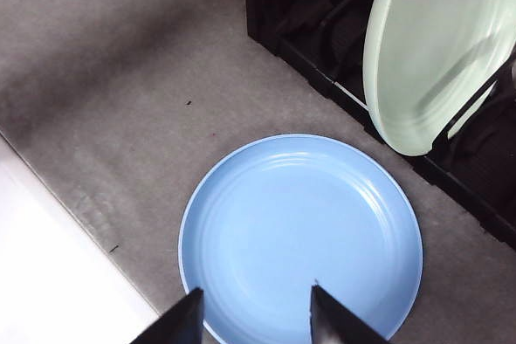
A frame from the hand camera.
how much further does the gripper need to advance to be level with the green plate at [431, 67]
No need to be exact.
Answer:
about 252 mm
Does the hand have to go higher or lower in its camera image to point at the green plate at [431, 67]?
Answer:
up
